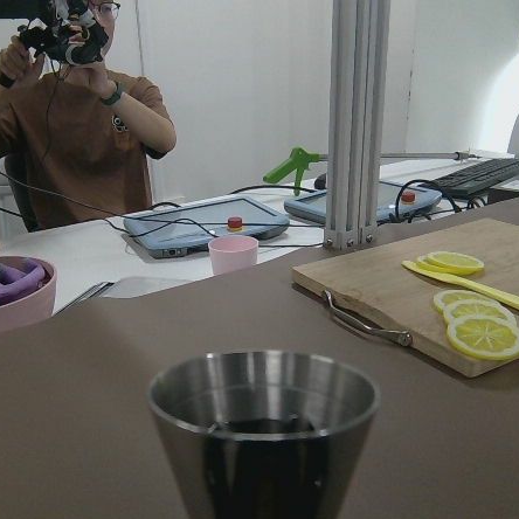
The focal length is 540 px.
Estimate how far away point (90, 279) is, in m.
0.922
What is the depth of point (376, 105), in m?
0.638
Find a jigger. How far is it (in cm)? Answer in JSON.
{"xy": [272, 462], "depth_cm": 14.9}
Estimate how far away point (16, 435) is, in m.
0.387
